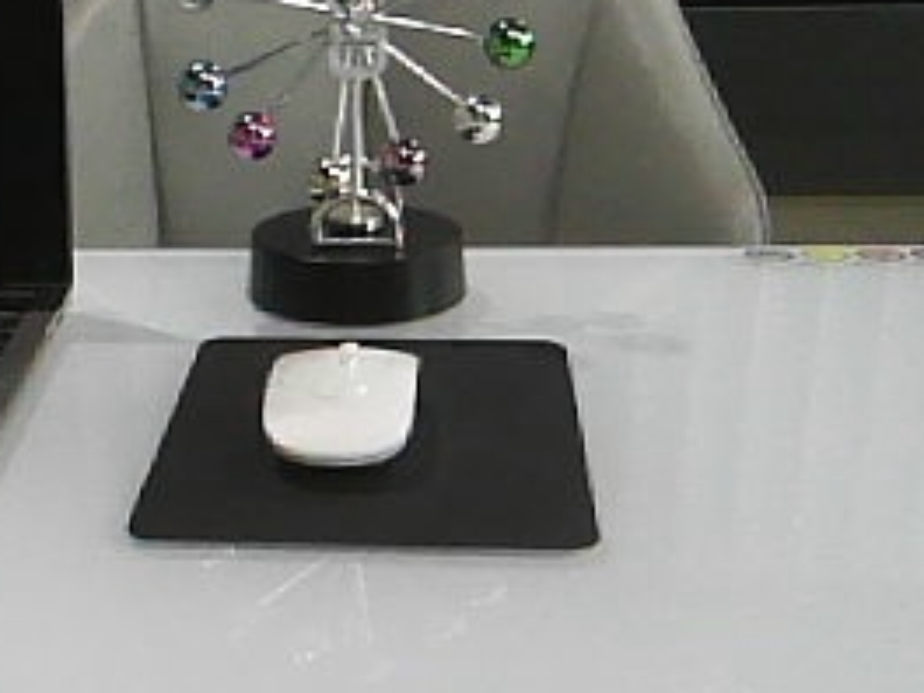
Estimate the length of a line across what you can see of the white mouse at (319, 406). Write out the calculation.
Real size ≈ 5.7 cm
Edge pixels: (264, 406), (414, 406)
Apparent size = 414 - 264 = 150 px
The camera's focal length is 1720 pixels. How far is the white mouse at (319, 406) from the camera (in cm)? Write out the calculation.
Distance = focal length × real size / apparent size = 1720 × 5.7 / 150 = 65.4 cm
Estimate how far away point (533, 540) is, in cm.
59.0
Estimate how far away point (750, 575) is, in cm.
56.6
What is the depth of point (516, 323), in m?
0.801
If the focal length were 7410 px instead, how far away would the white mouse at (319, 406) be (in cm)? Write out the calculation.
Distance = focal length × real size / apparent size = 7410 × 5.7 / 150 = 281.6 cm
